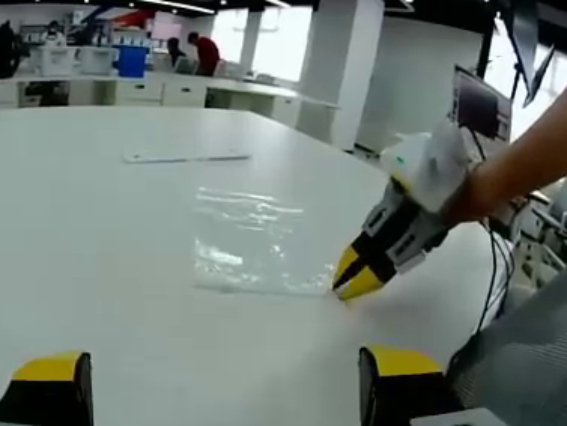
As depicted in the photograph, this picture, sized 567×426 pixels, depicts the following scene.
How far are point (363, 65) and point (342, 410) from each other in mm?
4676

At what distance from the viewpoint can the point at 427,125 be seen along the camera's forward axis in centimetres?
439.0

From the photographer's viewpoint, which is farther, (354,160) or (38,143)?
(354,160)

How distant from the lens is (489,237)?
0.679m

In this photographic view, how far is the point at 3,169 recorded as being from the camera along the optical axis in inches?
15.22

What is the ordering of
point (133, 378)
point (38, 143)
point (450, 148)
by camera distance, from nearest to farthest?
1. point (133, 378)
2. point (450, 148)
3. point (38, 143)

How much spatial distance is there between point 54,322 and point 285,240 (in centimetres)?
30.1

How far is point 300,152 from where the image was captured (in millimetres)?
905

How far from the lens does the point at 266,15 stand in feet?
17.694

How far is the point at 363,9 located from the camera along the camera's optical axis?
12.309ft

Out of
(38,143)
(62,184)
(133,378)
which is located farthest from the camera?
(38,143)

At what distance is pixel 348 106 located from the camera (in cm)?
428.9

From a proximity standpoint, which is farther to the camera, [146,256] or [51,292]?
[146,256]

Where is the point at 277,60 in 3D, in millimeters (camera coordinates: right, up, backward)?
(-27, 2759, -5383)

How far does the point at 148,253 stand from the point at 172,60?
174.63 inches

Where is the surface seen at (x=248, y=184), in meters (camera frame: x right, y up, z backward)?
(-0.064, 0.053, -0.588)

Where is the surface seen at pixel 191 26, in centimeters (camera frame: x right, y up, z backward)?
(-166.4, 368.3, -532.4)

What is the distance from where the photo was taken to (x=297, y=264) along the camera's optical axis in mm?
387

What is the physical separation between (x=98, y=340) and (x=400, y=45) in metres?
5.483

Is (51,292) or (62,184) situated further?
(62,184)

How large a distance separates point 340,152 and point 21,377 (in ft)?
3.438

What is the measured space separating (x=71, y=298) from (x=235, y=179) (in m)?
0.398

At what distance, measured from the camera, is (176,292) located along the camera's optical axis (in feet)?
0.936
